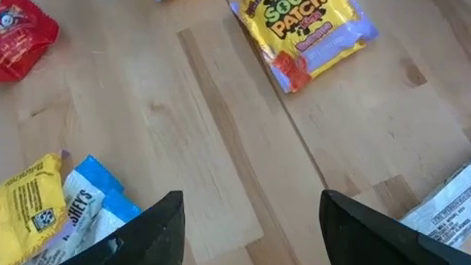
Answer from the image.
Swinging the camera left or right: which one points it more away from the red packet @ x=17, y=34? Right
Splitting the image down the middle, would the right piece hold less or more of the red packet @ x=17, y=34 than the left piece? Less
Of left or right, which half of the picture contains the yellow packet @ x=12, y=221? Left
